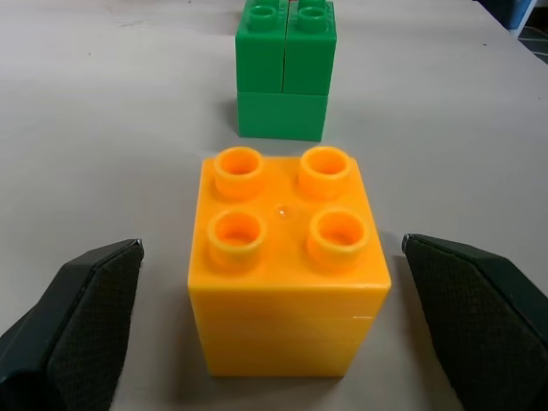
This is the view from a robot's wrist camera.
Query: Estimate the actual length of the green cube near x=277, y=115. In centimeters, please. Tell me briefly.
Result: The length of the green cube near x=277, y=115 is about 3.0 centimetres.
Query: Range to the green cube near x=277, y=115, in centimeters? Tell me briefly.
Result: The camera sees the green cube near x=277, y=115 at a depth of 13.4 centimetres.
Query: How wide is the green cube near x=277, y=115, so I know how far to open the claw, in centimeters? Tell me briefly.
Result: Edge to edge, the green cube near x=277, y=115 spans 1.7 centimetres.
